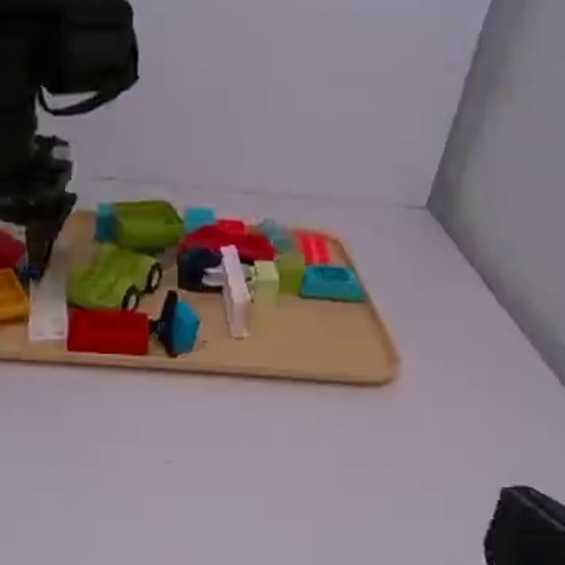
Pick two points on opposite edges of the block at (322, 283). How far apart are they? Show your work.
True size ~ 5.5 cm
Edges: (303, 283), (359, 283)
Apparent size = 359 - 303 = 56 px
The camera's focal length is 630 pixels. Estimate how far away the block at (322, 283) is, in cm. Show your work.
Depth = focal length * true size / apparent size = 630 * 5.5 / 56 = 61.9 cm
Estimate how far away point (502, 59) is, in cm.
72.9
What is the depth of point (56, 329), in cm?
51.0
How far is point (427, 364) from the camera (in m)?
0.55
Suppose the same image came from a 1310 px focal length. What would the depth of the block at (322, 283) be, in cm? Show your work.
Depth = focal length * true size / apparent size = 1310 * 5.5 / 56 = 128.7 cm
